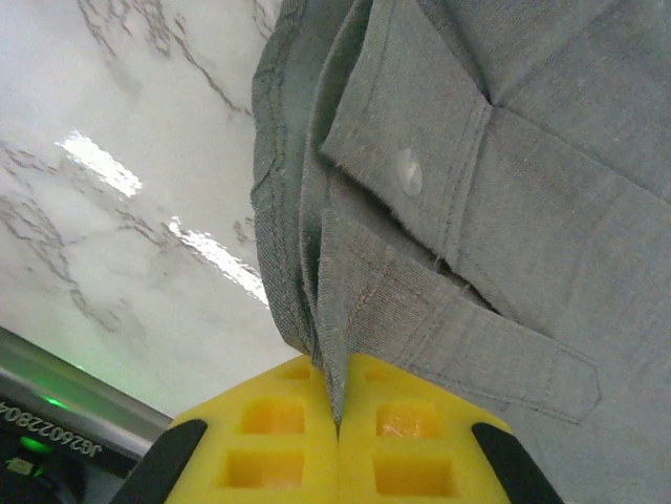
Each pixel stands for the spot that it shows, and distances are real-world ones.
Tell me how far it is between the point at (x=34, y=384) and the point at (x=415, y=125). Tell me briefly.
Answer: 16.0 cm
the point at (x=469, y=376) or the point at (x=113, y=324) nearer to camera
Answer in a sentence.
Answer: That's the point at (x=113, y=324).
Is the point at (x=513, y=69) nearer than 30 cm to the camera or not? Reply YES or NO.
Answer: YES
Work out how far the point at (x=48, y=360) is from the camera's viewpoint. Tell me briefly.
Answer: Roughly 14.4 cm from the viewpoint.
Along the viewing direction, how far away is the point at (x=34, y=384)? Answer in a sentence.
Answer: The depth is 14.6 cm.
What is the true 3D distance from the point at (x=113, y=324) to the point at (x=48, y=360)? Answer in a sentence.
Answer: My estimate is 2.7 cm.
